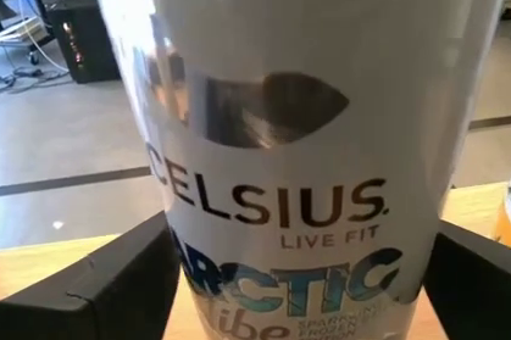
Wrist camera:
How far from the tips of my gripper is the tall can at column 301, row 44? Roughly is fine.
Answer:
3 inches
